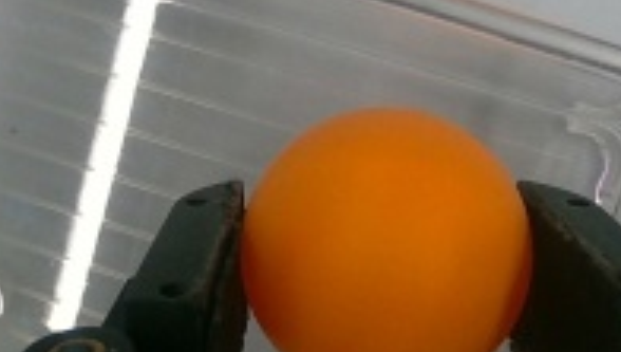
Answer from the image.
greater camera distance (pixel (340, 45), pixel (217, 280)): pixel (340, 45)
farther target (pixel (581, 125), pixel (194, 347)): pixel (581, 125)
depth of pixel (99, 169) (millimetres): 148
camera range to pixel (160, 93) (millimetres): 144
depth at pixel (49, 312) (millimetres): 154
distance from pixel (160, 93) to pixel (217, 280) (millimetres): 76
